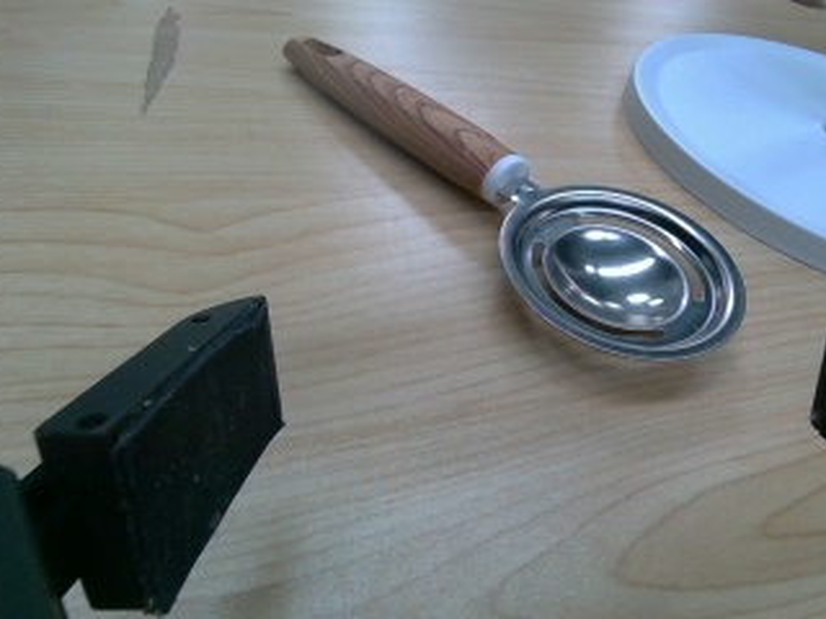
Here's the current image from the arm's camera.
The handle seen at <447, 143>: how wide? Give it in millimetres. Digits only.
20
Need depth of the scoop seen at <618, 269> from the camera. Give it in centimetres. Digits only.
16.5
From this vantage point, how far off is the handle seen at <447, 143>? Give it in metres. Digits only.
0.184
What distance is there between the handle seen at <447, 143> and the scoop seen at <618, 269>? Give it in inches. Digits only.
2.7
